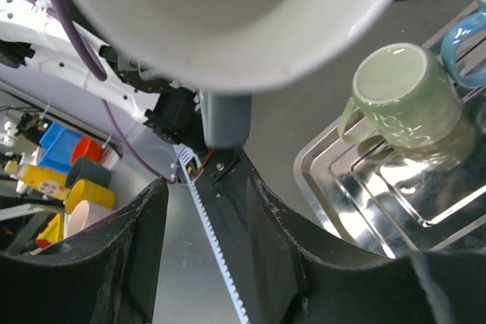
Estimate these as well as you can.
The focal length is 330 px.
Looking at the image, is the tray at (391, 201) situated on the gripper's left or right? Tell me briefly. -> Right.
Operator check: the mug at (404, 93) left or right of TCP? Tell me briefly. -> Right, judging by the image.
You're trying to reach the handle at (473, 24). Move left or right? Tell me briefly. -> My answer: right.
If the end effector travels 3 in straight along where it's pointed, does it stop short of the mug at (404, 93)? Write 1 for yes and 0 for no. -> 1
